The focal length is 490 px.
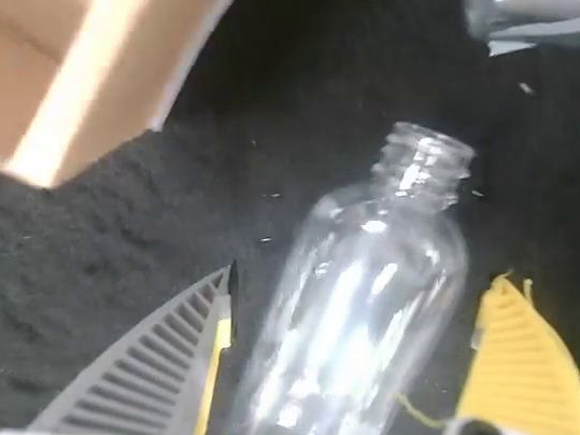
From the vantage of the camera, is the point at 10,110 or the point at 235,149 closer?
the point at 10,110

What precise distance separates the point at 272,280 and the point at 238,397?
0.044 meters

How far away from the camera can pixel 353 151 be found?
5.44 inches

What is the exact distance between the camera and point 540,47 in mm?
125

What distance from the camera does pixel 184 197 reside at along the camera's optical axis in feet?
0.485

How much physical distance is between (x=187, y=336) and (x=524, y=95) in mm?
104

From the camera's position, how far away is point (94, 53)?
80 mm

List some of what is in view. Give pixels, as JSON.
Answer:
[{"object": "open-necked bottle", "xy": [354, 318]}]

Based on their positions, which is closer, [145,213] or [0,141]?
[0,141]

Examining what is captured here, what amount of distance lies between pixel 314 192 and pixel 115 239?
65 mm

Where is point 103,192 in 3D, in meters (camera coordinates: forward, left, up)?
(0.150, 0.057, 0.008)

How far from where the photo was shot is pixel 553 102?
129 mm

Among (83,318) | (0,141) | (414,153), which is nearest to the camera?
(0,141)

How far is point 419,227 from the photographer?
0.133 m

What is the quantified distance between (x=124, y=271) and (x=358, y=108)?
0.295 feet

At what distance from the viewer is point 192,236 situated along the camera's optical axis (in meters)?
0.152

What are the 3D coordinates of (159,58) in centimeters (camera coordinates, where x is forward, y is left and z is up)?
(10.4, 2.8, 3.4)

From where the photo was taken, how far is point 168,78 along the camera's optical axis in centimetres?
11.9
